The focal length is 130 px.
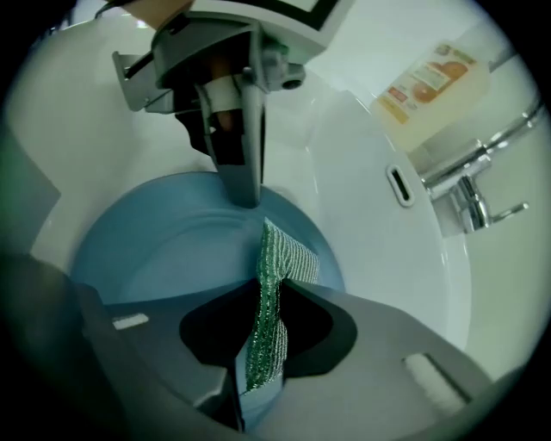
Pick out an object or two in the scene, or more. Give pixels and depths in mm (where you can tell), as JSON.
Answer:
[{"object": "scrubber", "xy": [276, 292], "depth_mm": 100}, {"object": "plate", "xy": [164, 250]}]

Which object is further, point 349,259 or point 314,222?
point 314,222

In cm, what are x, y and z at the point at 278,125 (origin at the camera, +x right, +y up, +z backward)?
(0.6, 18.9, -23.1)

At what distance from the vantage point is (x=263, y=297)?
0.10 m

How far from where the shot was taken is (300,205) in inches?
7.32

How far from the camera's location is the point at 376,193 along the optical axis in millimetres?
134

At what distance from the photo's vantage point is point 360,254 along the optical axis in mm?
136

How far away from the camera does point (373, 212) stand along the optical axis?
134 mm

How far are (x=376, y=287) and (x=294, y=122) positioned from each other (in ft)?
1.05

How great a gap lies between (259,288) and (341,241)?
0.12 metres

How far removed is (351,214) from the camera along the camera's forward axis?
155 mm

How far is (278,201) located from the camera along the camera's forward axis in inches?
5.62

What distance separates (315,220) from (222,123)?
16.1cm

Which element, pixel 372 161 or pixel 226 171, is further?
pixel 372 161

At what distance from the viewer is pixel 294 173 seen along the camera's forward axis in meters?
0.20

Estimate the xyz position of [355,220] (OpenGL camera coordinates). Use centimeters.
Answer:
(10.1, -0.3, -14.9)

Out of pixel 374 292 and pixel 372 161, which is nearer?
pixel 374 292

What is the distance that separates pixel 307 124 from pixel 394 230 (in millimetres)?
257
